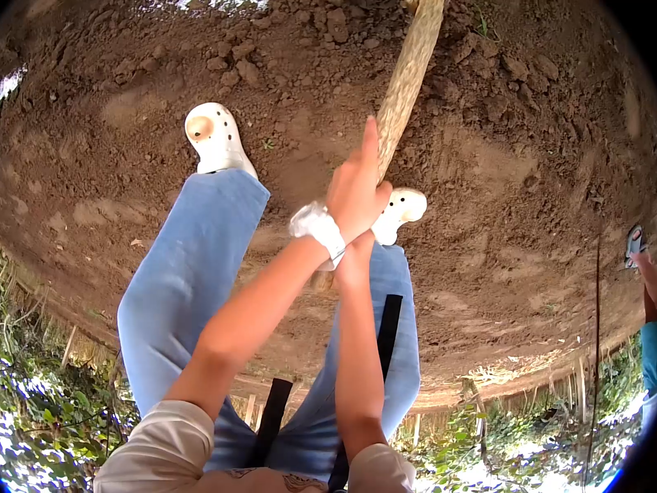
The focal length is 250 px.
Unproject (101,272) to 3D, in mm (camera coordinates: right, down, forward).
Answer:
(-1474, 174, 1147)

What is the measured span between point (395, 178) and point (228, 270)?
42.0 centimetres

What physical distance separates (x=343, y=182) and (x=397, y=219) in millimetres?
313

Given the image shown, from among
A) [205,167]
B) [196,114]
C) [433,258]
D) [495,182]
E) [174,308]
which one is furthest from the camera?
[433,258]

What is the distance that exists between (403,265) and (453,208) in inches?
8.91

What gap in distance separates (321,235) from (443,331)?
49.87 inches

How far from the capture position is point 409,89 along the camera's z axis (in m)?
0.24

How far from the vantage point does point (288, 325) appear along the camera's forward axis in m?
1.24

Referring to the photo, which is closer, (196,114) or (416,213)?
(196,114)

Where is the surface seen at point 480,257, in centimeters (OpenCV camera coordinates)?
(53.7, 3.9, 77.6)

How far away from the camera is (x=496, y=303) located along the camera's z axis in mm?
1008

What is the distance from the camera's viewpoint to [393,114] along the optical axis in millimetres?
250

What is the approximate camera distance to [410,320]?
46.4 centimetres

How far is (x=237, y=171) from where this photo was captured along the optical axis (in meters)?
0.45

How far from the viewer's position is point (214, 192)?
398 mm

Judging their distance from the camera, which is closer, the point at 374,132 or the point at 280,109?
the point at 374,132

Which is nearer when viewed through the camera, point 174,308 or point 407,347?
point 174,308

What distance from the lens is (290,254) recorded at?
0.25 m

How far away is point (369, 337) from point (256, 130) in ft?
1.50

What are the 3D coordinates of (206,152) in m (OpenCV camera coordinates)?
(-0.249, -0.197, 0.453)

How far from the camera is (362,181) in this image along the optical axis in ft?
0.85

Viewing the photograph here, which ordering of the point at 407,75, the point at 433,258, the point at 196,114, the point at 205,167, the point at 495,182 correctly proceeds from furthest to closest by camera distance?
the point at 433,258, the point at 495,182, the point at 205,167, the point at 196,114, the point at 407,75

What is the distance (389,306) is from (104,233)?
119.2 cm
